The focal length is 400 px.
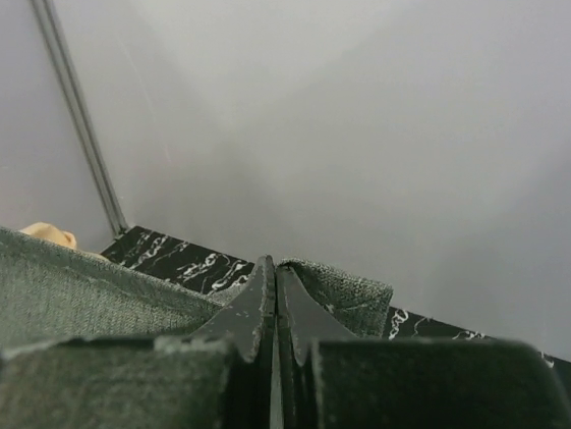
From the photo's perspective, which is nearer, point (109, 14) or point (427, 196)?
point (427, 196)

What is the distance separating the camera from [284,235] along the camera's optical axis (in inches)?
33.53

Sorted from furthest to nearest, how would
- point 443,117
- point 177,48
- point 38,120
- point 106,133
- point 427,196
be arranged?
point 106,133 > point 38,120 > point 177,48 > point 427,196 > point 443,117

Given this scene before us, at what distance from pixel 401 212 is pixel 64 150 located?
753 millimetres

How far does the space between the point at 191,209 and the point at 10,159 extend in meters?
0.382

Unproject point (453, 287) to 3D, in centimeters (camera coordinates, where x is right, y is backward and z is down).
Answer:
(30.7, -72.9, 13.4)

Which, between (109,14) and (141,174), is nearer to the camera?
(109,14)

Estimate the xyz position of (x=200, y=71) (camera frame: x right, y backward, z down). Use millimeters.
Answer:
(-153, -711, -255)

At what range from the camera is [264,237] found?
2.903 feet

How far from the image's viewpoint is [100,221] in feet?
3.449

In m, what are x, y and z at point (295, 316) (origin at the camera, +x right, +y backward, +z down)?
(0.002, -0.086, 0.022)

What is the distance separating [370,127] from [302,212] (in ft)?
0.759

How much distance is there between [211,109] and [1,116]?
41.7cm

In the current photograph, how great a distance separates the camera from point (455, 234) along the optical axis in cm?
66.6

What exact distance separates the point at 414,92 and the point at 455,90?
5.4cm

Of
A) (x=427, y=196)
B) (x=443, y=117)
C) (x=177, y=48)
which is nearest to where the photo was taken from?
(x=443, y=117)

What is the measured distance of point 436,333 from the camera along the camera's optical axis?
0.760 m

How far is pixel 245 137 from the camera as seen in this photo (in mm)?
747

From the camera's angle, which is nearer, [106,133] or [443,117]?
[443,117]

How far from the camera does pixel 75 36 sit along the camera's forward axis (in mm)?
795

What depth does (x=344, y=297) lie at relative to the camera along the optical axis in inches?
5.57

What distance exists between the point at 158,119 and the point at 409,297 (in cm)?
62.4

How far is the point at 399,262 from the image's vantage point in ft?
2.467
